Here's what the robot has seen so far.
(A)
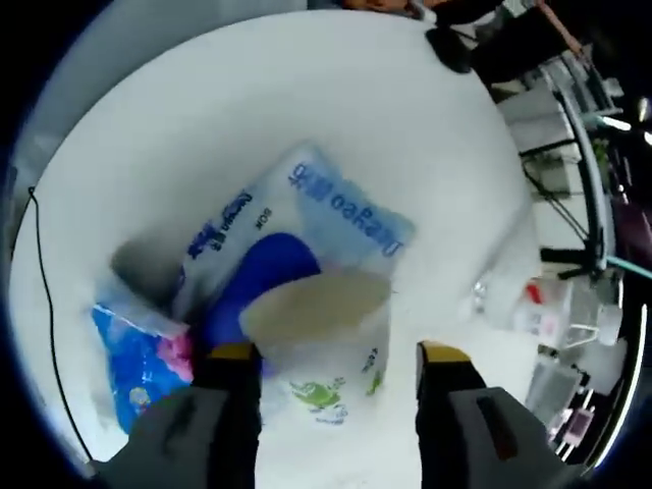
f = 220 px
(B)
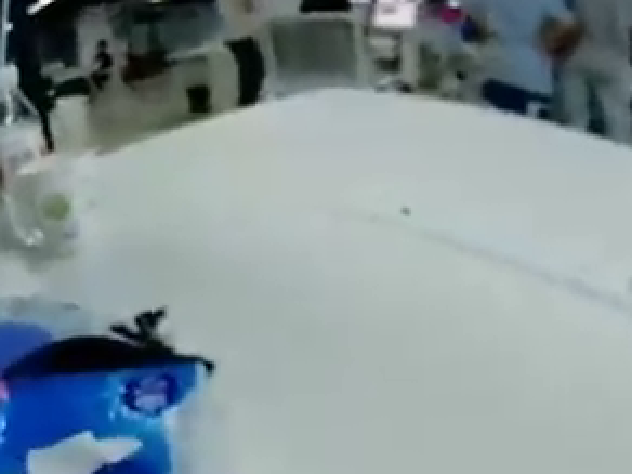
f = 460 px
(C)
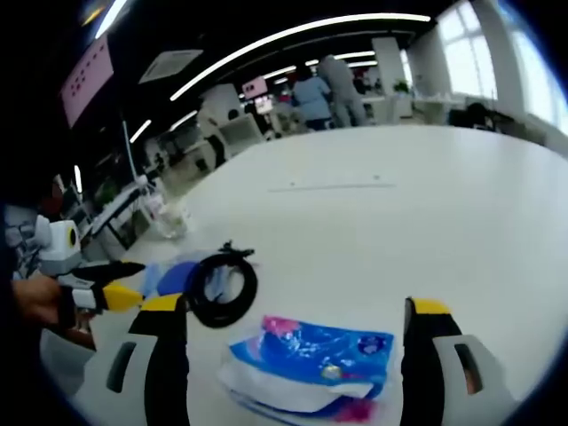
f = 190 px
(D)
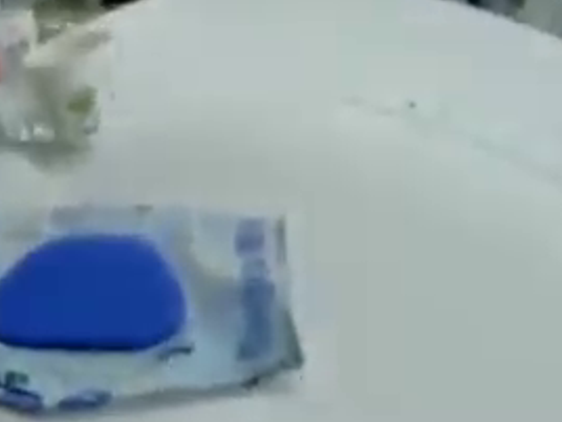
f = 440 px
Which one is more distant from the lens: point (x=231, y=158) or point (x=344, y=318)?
point (x=231, y=158)
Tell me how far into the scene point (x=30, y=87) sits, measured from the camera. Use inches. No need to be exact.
12 inches
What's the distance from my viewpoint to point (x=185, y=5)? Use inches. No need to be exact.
26 inches
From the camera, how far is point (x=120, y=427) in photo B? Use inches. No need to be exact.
6 inches
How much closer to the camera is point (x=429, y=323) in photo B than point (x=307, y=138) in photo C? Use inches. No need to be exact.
23 inches
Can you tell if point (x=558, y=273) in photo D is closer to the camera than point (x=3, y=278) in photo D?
no
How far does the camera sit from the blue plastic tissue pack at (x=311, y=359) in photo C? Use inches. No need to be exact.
5 inches
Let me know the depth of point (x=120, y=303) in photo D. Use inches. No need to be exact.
8 inches
